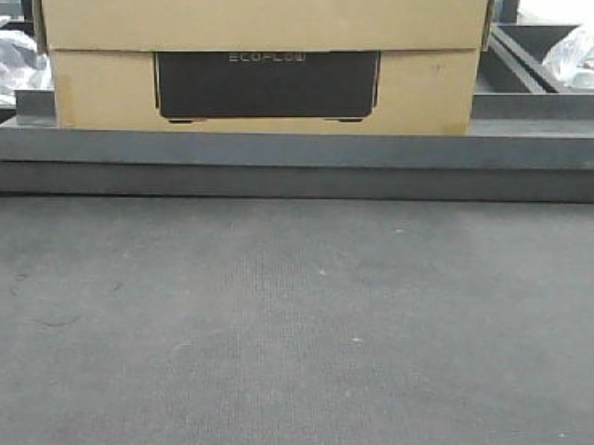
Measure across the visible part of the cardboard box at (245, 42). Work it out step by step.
Actual size ~ 45.8 cm
Edges: (45, 42), (482, 42)
Apparent size = 482 - 45 = 437 px
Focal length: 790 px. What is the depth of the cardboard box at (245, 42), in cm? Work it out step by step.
Distance from the camera = focal length * actual size / apparent size = 790 * 45.8 / 437 = 82.8 cm
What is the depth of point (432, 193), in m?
0.888
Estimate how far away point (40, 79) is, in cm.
139.3
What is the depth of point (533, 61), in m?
1.532
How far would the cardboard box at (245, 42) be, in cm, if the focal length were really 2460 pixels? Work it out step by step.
Distance from the camera = focal length * actual size / apparent size = 2460 * 45.8 / 437 = 257.8 cm
